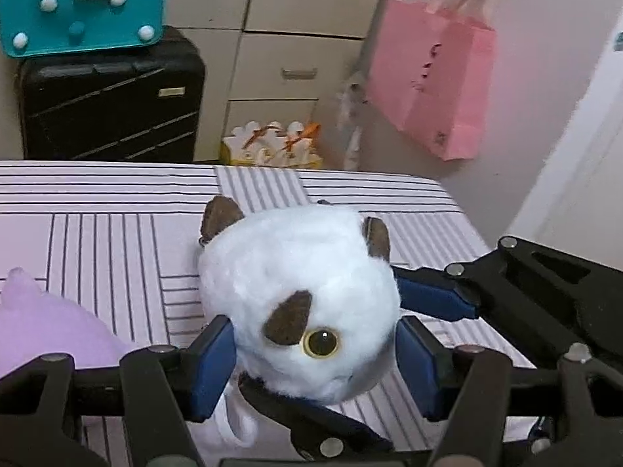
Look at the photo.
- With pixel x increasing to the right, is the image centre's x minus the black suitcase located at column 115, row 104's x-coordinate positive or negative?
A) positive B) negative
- A
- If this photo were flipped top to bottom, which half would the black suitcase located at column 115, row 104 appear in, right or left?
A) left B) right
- A
